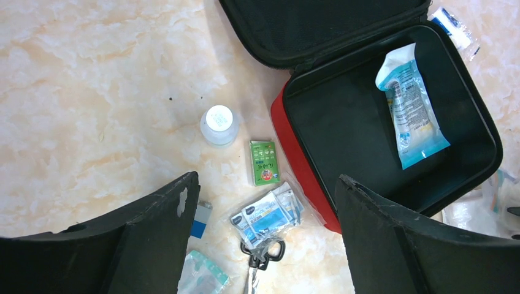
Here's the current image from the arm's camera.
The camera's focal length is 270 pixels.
A vertical line sweeps across the photo from left to right. Which does it reach last, the white bottle at (219, 122) or the kit?
the kit

Scanning the image left to right, which of the kit or the white bottle at (219, 122) would the arm reach last?
the kit

In a NumPy image array indexed as img[row, col] with row 0 at the top, is the row index of the kit larger than that of the white bottle at (219, 122)?
no

To set a cup down right next to the gauze pack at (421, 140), which side of the image should it go on, right or left?
right

